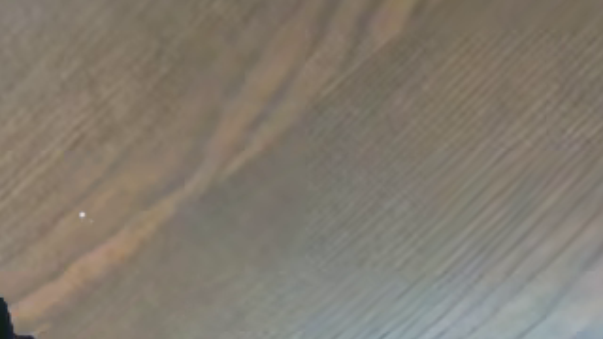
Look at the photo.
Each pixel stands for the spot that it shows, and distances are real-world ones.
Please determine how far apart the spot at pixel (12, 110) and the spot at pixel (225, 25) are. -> 15.0 cm.
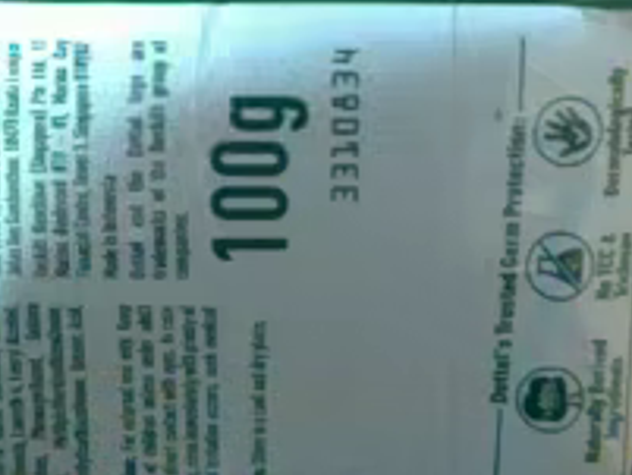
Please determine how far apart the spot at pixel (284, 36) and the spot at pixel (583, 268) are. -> 2.4 cm.
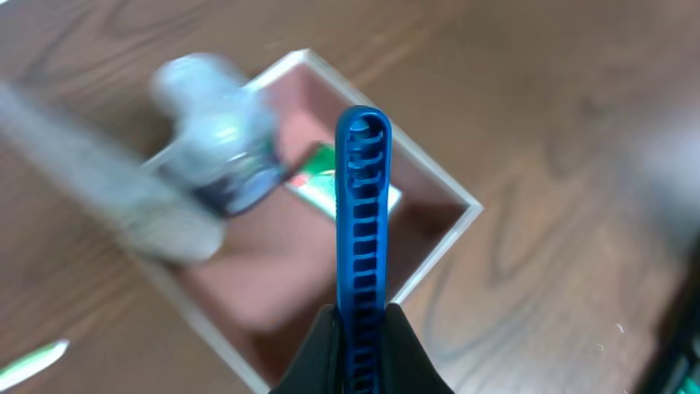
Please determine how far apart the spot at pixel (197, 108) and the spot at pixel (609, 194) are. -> 41.0 cm.
